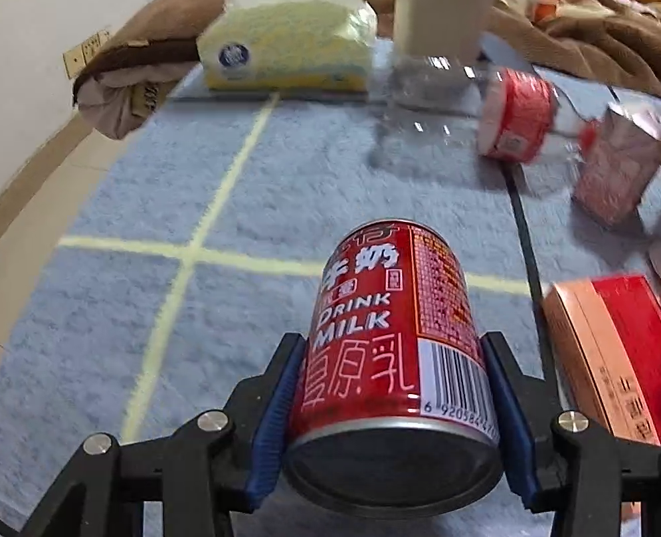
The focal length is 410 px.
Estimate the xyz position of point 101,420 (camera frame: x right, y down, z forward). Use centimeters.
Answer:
(-9.4, 6.2, 13.9)

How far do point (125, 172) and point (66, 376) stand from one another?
13.6 centimetres

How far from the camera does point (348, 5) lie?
271mm

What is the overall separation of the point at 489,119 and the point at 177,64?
1.547 ft

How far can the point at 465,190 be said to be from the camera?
223mm

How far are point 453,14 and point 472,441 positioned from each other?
296 millimetres

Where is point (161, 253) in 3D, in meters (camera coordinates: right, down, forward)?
(-0.084, -0.006, 0.190)

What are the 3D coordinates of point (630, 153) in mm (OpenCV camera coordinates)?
(161, -61, 171)

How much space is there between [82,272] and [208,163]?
0.101 m

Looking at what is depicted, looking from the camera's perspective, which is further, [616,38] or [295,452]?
[616,38]

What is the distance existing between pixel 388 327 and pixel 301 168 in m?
0.159

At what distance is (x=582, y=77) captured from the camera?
1.540 feet

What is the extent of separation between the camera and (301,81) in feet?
0.936

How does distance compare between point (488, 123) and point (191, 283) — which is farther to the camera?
point (488, 123)

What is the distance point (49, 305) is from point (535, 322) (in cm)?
23.6

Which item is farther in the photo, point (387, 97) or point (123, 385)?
point (387, 97)

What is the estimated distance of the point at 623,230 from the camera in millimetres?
205

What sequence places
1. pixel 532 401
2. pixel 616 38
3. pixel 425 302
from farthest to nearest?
pixel 616 38, pixel 425 302, pixel 532 401

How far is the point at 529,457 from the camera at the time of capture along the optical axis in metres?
0.067

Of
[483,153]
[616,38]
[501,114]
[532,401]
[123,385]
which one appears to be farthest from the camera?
[616,38]

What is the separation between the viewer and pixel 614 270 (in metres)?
0.185

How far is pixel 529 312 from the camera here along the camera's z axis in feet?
0.561

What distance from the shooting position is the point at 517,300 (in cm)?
17.5
